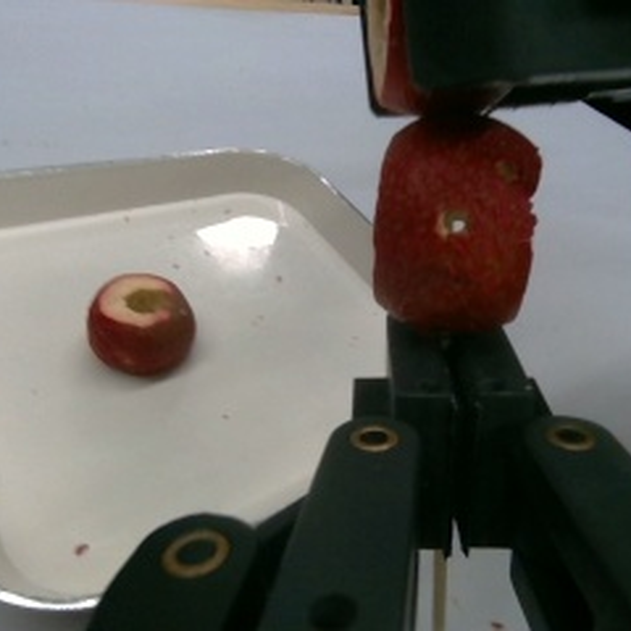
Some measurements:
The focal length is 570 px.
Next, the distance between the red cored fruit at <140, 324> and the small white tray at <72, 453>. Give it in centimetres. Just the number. 3.6
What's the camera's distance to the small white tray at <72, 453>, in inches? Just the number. 5.6
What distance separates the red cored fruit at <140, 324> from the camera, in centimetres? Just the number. 15.4
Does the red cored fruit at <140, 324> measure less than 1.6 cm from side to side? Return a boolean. false
